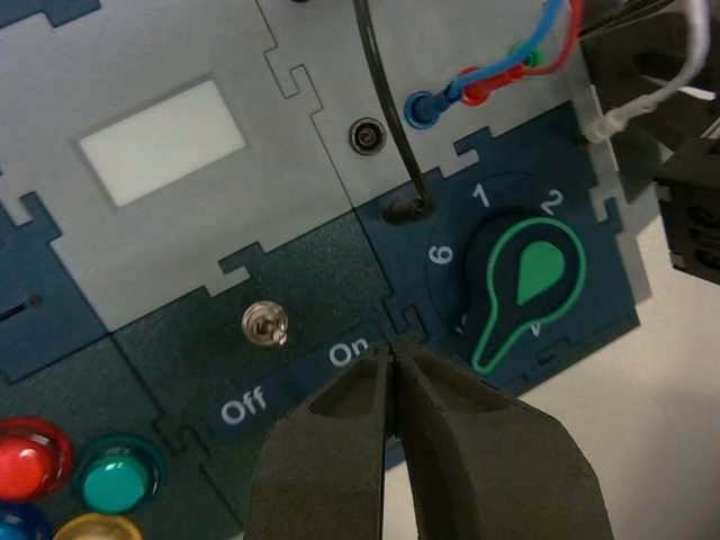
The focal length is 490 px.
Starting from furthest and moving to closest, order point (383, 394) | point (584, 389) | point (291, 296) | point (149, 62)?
point (584, 389) → point (291, 296) → point (149, 62) → point (383, 394)

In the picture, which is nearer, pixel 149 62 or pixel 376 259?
pixel 149 62

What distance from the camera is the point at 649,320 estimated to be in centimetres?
32.6

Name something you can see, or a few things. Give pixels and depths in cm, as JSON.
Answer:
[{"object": "green-marked knob", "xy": [524, 282], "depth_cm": 18.4}, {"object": "top switch", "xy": [266, 323], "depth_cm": 18.5}]

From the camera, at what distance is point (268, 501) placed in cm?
6.9

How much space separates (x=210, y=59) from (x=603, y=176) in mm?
162

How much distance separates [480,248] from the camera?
0.616ft

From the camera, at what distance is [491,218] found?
0.198 m

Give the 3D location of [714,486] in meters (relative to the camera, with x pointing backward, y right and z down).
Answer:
(-0.373, 0.274, 0.168)

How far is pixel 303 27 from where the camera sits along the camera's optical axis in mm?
169

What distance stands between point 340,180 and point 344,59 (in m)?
0.043

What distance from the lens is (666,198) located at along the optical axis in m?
0.113

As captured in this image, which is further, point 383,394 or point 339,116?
point 339,116

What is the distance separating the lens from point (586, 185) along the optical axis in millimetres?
205

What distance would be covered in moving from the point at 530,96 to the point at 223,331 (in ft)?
0.491

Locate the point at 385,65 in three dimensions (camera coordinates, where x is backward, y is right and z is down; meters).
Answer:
(-0.177, 0.009, -0.074)

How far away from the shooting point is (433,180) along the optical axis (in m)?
0.189

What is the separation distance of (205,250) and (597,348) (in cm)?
17.6
